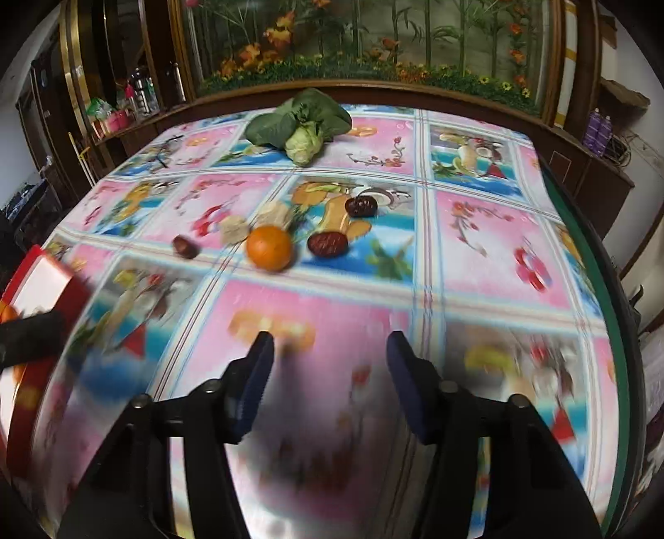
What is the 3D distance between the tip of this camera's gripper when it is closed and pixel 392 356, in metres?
0.036

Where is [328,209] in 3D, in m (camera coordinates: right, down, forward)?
(-0.001, -0.053, 0.207)

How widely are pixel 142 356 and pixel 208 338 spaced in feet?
0.171

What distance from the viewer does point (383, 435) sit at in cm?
9.9

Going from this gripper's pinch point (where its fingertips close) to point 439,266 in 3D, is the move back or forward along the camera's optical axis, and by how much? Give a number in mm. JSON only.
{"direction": "forward", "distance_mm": 32}

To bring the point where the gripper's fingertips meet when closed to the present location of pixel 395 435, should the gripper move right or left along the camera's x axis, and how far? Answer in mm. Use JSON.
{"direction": "right", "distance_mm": 30}

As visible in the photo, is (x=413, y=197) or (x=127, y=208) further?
(x=127, y=208)

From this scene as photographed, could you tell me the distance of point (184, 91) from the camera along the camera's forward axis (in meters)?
0.939

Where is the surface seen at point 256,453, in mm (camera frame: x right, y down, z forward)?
(-34, 85, 95)

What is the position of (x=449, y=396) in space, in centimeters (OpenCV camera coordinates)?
(3.8, 3.9, 6.8)

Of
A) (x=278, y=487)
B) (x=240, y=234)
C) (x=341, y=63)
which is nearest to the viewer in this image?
(x=278, y=487)

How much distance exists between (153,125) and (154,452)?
149.4 centimetres

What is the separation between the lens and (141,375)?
0.386 feet

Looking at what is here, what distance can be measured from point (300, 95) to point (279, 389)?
281 millimetres

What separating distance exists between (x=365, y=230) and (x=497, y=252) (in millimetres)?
107

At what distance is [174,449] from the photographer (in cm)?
9.1

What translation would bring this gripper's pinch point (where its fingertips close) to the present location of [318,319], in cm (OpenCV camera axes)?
(-0.7, -1.1, 1.2)

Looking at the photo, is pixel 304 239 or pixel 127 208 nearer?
pixel 304 239

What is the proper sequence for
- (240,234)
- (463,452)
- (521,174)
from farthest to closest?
1. (521,174)
2. (240,234)
3. (463,452)

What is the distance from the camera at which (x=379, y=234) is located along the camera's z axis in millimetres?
184

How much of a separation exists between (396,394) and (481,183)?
0.243 meters

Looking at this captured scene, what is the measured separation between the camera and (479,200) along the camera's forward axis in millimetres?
213

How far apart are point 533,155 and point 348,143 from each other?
10.49 inches

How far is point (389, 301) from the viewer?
14.6 centimetres

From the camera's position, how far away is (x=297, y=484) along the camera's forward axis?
8.5 centimetres

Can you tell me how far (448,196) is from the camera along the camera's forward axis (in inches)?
8.50

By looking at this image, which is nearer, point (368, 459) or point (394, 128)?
point (368, 459)
